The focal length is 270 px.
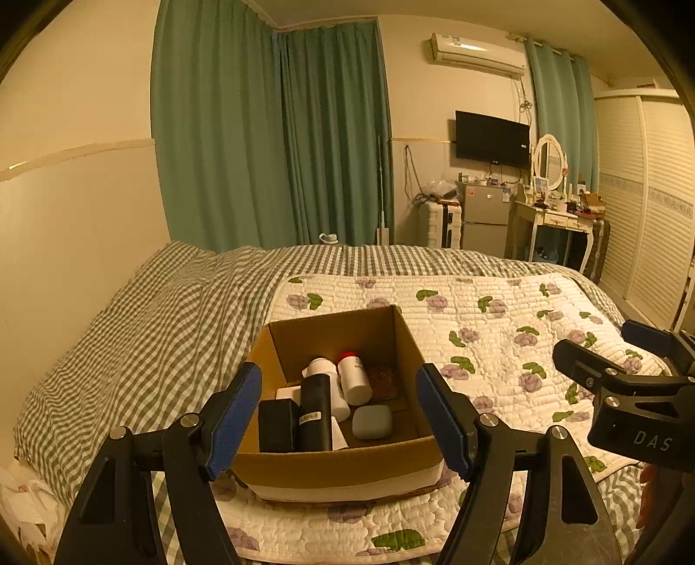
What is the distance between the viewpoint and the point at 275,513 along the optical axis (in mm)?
199

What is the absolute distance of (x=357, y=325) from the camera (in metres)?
0.356

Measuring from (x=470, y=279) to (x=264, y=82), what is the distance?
80.00 inches

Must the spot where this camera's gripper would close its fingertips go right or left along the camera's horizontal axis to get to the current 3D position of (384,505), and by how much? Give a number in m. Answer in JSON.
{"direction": "right", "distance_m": 0.046}

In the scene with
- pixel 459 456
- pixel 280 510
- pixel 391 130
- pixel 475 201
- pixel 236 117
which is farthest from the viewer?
pixel 391 130

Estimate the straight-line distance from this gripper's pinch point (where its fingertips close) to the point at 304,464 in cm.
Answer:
9.2

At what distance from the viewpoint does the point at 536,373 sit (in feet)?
1.096

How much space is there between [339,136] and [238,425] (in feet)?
7.871

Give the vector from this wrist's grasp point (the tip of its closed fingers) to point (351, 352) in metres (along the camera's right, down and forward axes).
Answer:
(0.020, 0.042, 0.236)

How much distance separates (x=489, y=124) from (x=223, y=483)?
256.3 centimetres

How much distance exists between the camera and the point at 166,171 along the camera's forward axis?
0.854 meters

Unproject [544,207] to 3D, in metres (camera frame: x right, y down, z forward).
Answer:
(1.587, -0.688, 1.496)

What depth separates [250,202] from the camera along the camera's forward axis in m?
1.528

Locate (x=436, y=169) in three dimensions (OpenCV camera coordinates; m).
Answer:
(0.840, -1.076, 1.955)

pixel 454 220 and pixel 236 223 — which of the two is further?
pixel 454 220

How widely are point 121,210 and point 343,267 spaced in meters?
0.723

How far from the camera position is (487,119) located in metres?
1.593

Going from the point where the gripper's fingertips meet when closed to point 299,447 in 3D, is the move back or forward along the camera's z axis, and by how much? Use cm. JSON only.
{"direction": "forward", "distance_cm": 11.2}

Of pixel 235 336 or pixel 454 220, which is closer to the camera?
pixel 235 336

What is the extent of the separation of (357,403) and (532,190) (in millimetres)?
2329

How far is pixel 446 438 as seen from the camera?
0.261ft

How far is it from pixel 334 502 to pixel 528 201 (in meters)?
2.358

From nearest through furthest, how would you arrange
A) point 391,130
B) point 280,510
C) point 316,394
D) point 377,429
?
point 280,510
point 377,429
point 316,394
point 391,130

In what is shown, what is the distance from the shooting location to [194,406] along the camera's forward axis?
26.9 cm

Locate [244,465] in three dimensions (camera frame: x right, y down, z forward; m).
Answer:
(-0.071, 0.129, 0.167)

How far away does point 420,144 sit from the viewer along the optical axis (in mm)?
1892

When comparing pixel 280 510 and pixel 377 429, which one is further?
pixel 377 429
